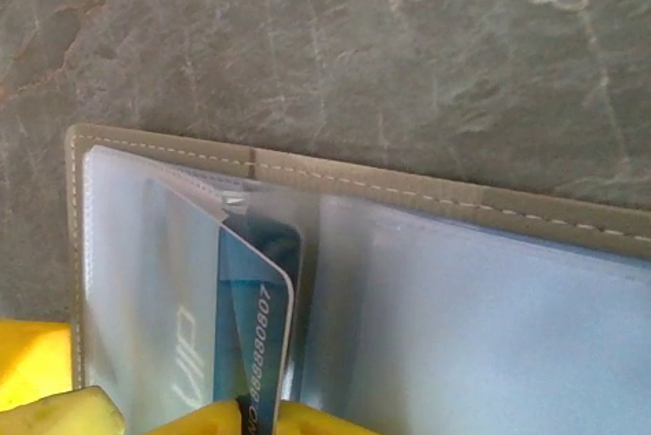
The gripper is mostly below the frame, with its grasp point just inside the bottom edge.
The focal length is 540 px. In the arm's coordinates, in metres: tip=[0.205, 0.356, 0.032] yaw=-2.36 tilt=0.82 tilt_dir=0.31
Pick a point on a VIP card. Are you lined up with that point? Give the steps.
VIP card: pixel (255, 299)
Going straight down, the gripper lands at: (307, 405)
Offset right in the image: about 0.001 m
Offset up in the image: about 0.023 m
Image right, in the arm's axes = (cos(yaw), sin(yaw)) = (cos(-2.36), sin(-2.36)) = (-0.710, -0.704)
Image up, in the arm's axes = (-sin(yaw), cos(yaw)) = (0.704, -0.710)
Move = offset right * image right + offset up * image up = 0.001 * (-0.710, -0.704) + 0.023 * (0.704, -0.710) = (0.015, -0.017) m
Goal = tip + move = (0.205, 0.356) + (0.015, -0.017) = (0.220, 0.339) m
Length of the move = sqrt(0.015^2 + (-0.017)^2) = 0.023 m
Lined up (within 0.02 m)? 0.023 >= 0.02, so no
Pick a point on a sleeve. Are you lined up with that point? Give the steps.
Sleeve: pixel (145, 286)
Going straight down, the gripper lands at: (307, 405)
Offset right in the image: about -0.042 m
Offset up in the image: about 0.018 m
Image right, in the arm's axes = (cos(yaw), sin(yaw)) = (cos(-2.36), sin(-2.36)) = (-0.710, -0.704)
Image up, in the arm's axes = (-sin(yaw), cos(yaw)) = (0.704, -0.710)
Move = offset right * image right + offset up * image up = -0.042 * (-0.710, -0.704) + 0.018 * (0.704, -0.710) = (0.042, 0.017) m
Goal = tip + move = (0.205, 0.356) + (0.042, 0.017) = (0.247, 0.373) m
Length of the move = sqrt(0.042^2 + 0.017^2) = 0.045 m
Lined up (within 0.02 m)? 0.045 >= 0.02, so no
